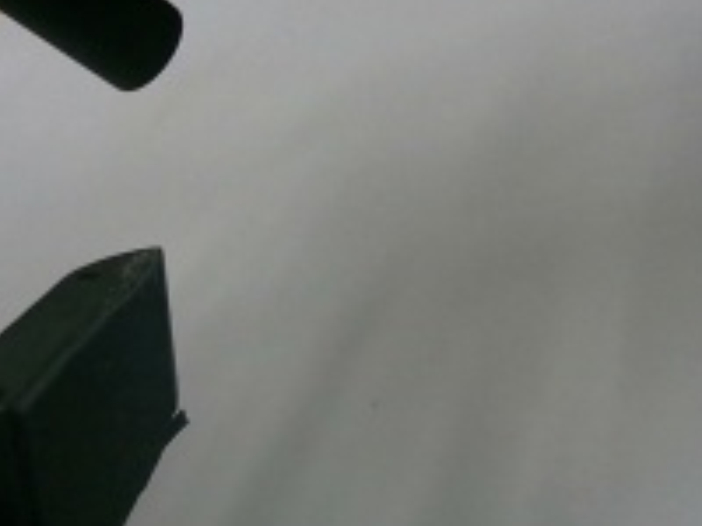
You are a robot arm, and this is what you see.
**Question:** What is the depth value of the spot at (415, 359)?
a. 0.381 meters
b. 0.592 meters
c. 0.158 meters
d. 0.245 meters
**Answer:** d. 0.245 meters

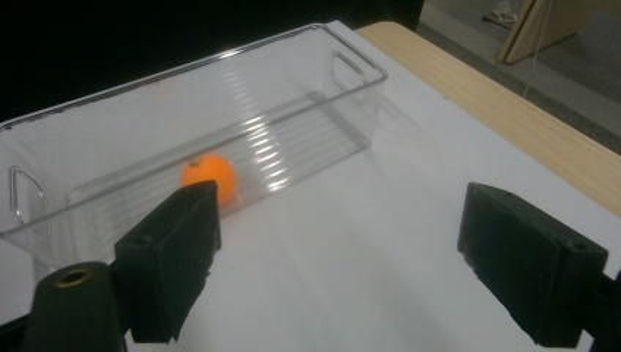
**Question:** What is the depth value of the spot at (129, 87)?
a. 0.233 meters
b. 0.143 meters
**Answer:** a. 0.233 meters

